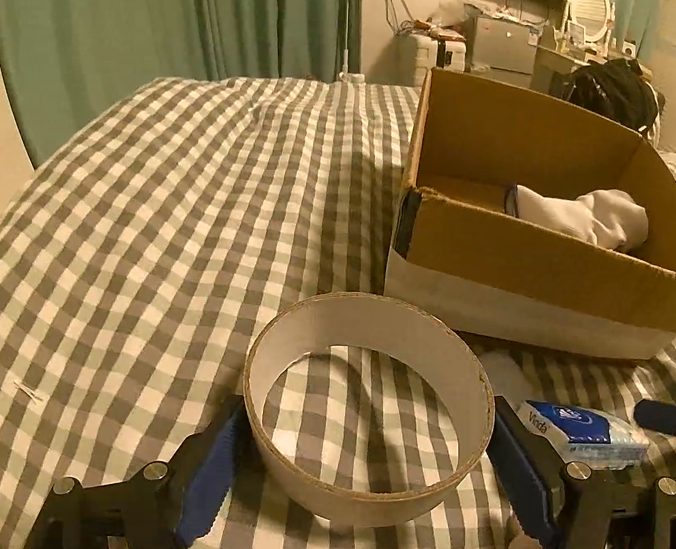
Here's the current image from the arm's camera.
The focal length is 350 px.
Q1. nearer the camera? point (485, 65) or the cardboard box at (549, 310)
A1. the cardboard box at (549, 310)

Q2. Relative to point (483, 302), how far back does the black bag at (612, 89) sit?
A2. 684 millimetres

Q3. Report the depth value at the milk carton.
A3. can't see any milk carton

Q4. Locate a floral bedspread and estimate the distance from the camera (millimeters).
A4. not in this picture

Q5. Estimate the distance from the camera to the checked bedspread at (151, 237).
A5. 168 millimetres

